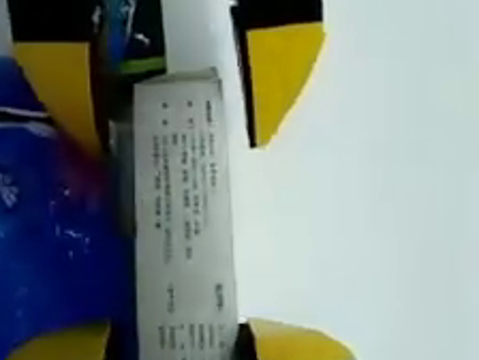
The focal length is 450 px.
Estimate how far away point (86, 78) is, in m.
0.119
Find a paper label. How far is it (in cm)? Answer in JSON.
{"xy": [182, 193], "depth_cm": 11.9}
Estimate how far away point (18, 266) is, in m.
0.131
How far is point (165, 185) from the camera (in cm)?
12.0
